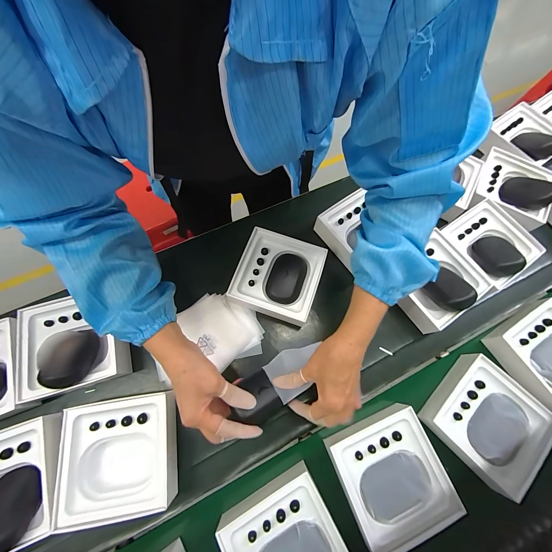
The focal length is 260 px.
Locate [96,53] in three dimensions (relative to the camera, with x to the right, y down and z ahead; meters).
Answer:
(-0.095, -0.117, 0.137)

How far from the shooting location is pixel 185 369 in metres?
0.30

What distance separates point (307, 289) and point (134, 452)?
34.0cm

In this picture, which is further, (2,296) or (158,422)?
(2,296)

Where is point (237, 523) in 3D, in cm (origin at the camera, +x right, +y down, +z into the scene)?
(-4.9, 31.6, 33.1)

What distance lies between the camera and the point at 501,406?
391 millimetres

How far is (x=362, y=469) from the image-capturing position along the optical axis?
1.185 feet

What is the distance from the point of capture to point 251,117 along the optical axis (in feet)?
0.73

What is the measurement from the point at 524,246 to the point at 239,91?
1.833 ft

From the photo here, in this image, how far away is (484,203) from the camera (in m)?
0.50

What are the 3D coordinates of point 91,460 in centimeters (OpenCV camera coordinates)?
(-24.5, 24.6, 34.5)

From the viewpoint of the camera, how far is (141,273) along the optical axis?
1.081ft

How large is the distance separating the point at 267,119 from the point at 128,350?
0.39m

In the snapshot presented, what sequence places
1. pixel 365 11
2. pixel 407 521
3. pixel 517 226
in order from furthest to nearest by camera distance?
pixel 517 226
pixel 407 521
pixel 365 11

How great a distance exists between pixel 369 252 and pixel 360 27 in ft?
0.66

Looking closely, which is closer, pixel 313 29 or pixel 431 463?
pixel 313 29

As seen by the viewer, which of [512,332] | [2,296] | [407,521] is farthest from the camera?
[2,296]

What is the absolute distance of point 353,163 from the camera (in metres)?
0.34

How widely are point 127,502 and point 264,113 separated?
0.47m

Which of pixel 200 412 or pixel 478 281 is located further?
pixel 478 281

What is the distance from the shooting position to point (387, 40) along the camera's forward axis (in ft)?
0.52

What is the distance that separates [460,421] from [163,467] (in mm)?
419

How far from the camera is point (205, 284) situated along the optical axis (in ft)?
1.92
